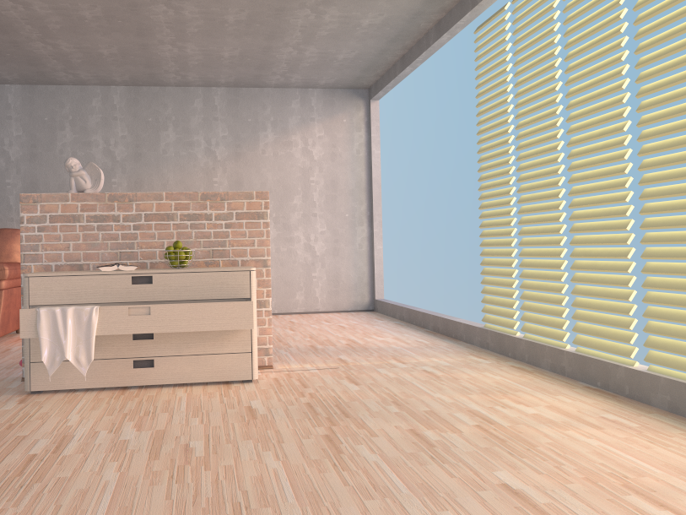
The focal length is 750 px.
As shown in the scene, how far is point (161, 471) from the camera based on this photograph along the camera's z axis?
242 centimetres

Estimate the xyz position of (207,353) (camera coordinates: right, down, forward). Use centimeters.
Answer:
(-71, 50, 394)

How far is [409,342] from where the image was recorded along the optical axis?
18.2 feet

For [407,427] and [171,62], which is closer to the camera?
[407,427]

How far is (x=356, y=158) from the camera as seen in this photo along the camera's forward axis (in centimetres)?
828

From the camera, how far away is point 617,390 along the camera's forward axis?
3508 millimetres

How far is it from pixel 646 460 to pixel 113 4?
452 centimetres

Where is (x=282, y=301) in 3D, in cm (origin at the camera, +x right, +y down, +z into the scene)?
(-66, 48, 813)

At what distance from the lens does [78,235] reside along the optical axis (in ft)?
13.9

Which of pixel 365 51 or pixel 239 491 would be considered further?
pixel 365 51

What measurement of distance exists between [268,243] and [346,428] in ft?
5.70

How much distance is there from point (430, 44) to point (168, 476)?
181 inches

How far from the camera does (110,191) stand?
25.5 ft

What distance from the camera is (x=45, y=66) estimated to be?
6879 mm

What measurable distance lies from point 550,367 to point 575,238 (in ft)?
2.46

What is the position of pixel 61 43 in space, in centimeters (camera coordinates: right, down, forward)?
(-235, -179, 615)

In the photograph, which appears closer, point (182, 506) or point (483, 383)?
point (182, 506)

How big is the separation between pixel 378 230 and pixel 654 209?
5103mm

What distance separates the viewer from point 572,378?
12.9 feet

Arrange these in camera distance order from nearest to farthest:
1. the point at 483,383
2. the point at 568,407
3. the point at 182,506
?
the point at 182,506 < the point at 568,407 < the point at 483,383

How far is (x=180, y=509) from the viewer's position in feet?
6.76

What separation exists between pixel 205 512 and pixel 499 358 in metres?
2.97

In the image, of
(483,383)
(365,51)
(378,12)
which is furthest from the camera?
(365,51)
